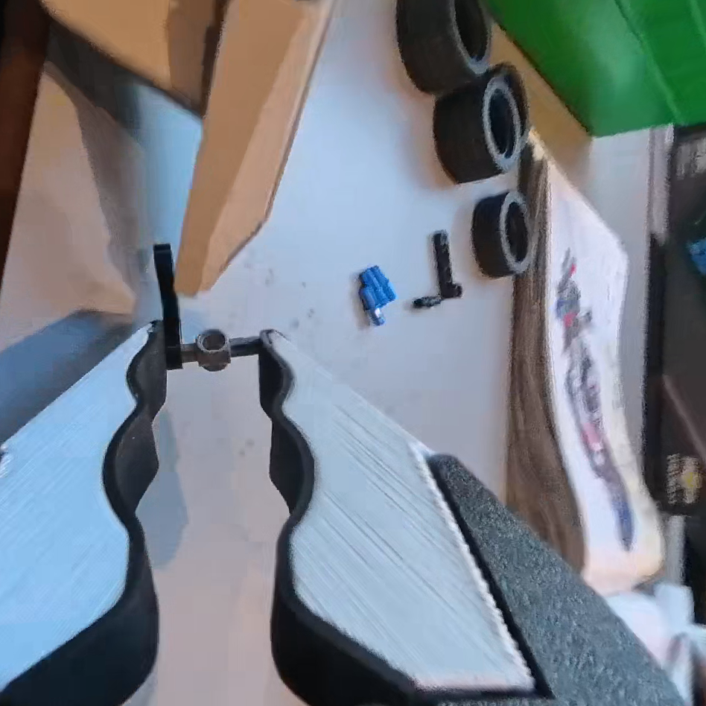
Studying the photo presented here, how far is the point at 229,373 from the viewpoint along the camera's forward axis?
0.585 ft

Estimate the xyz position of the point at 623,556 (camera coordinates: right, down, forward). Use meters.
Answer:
(0.148, 0.118, 0.378)

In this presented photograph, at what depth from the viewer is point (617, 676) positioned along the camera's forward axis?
0.070 metres

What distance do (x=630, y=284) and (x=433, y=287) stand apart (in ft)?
1.145

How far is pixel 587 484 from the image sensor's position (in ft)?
1.141

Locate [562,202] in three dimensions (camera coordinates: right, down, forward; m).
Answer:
(0.118, -0.088, 0.408)

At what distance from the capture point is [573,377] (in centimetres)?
38.7

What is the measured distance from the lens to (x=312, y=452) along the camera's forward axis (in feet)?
0.318

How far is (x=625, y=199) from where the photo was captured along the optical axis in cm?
57.4

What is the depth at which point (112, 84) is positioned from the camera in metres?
0.150

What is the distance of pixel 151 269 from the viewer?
0.156 meters

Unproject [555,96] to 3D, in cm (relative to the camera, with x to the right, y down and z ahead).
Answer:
(12.2, -16.2, 44.1)

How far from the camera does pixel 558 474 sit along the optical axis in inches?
13.08
